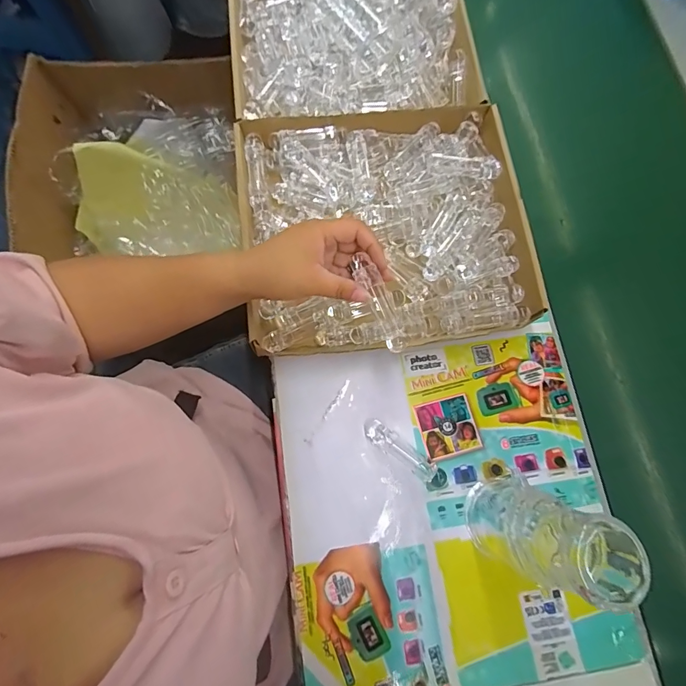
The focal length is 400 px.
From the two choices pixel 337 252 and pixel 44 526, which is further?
pixel 337 252

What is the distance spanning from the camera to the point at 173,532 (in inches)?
10.39

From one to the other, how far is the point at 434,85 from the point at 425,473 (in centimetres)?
49.2

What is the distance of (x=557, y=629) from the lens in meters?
0.391

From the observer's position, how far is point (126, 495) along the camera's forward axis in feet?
0.807

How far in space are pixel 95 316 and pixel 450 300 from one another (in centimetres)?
35.1

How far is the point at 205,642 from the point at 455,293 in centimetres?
36.7

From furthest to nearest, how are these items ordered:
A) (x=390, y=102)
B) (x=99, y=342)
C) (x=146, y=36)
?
(x=146, y=36)
(x=390, y=102)
(x=99, y=342)

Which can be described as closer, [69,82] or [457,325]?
[457,325]

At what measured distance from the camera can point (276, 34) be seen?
1.730ft

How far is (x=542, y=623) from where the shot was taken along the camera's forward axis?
15.47 inches

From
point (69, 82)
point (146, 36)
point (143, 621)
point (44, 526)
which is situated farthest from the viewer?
point (146, 36)

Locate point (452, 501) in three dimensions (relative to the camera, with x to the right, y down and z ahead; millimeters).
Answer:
(115, 166, 420)

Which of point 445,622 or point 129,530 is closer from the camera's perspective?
point 129,530

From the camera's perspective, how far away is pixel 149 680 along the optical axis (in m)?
0.221

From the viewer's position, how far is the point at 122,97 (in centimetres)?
71.3

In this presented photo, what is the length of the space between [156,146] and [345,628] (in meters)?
0.807

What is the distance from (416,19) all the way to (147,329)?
1.790 feet

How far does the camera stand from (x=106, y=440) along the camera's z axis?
0.254m

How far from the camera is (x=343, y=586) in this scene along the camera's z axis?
39.4 cm

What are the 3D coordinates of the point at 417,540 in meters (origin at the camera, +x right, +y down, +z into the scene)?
(0.076, 0.200, 0.407)

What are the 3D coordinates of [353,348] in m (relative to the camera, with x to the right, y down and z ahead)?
(0.012, 0.006, 0.411)

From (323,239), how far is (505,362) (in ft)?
0.849
